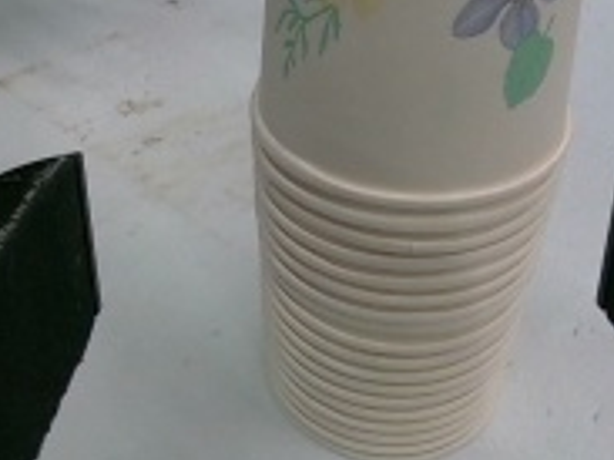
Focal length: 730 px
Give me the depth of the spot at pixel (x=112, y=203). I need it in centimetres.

28.6

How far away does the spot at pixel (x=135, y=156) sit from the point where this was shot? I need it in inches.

12.2

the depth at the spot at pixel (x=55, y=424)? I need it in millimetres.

210

